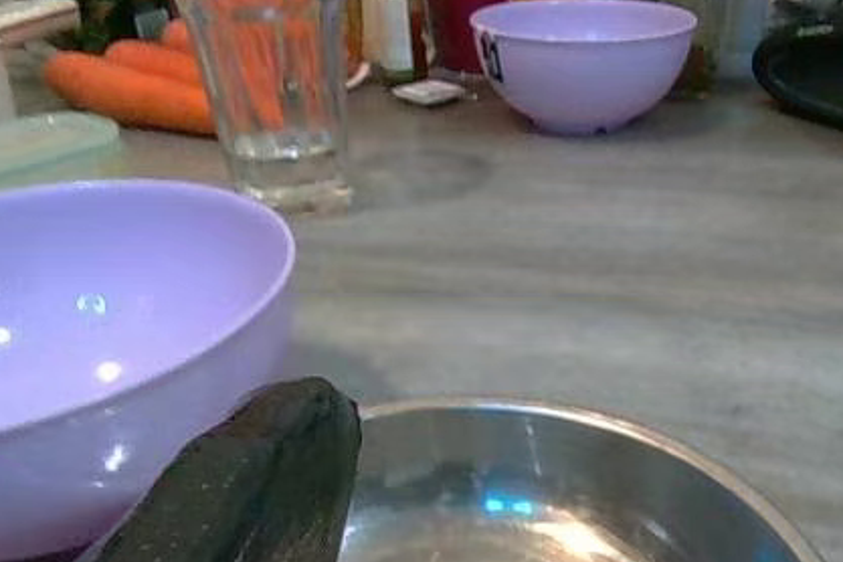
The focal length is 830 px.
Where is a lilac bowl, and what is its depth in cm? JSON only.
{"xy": [579, 65], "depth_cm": 45.3}
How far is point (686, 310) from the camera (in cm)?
31.3
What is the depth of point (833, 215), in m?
0.393
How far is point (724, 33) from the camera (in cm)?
57.5
